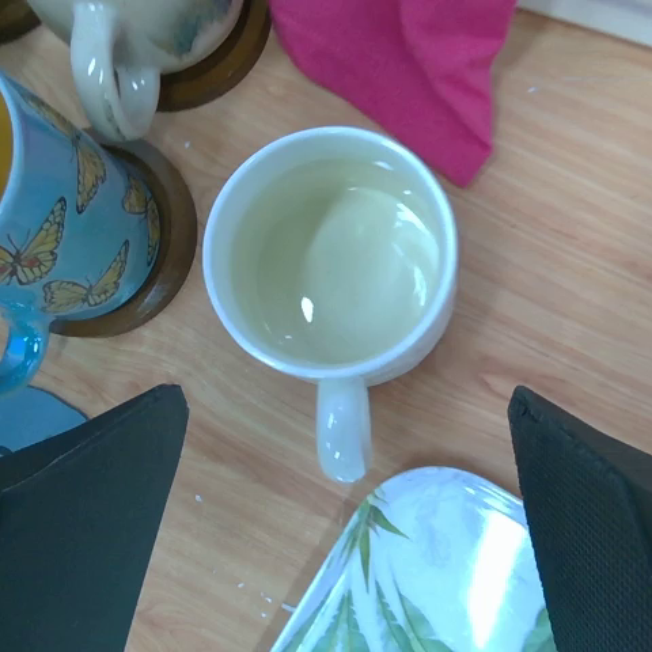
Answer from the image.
Q: Along the viewing direction, how far away is the brown coaster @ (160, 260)?
(1) 18.5 cm (2) 29.4 cm
A: 2
Q: How much does the wrist need to advance for the fingertips to be even with the cream mug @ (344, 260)?
(1) 13.1 cm (2) 3.0 cm (3) 6.2 cm
A: 1
Q: Quick one: lateral offset from the jaws to the brown coaster?
(1) left: 9.7 cm (2) right: 9.7 cm
A: 1
